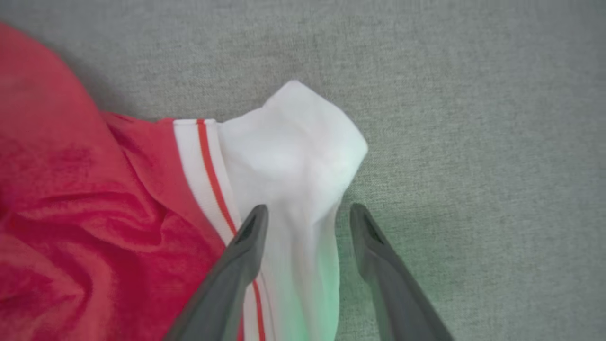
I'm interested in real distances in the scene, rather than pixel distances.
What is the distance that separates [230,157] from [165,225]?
0.043 meters

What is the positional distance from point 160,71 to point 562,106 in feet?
0.735

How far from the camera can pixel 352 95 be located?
0.410 ft

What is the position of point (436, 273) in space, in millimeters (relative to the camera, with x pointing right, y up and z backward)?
(67, -52, -116)

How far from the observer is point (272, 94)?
12.4 cm

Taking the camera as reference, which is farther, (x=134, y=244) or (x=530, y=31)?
(x=530, y=31)

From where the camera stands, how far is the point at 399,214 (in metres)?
0.119

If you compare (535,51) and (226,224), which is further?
(535,51)

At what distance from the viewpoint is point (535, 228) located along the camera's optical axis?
0.389 feet

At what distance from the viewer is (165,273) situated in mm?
108

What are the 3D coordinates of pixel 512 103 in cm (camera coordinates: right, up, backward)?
(11.6, 3.7, -12.6)

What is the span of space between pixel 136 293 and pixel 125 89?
10.2cm

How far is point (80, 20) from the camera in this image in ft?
0.425

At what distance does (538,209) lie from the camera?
0.120m

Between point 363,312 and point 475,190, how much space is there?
3.34 inches

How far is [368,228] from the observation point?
9.0 centimetres

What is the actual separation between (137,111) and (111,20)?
0.059m

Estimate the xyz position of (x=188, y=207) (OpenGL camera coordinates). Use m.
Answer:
(-0.050, -0.017, -0.103)

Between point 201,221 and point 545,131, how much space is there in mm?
184

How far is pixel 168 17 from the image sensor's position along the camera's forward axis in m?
0.129

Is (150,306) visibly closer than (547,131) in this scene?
Yes
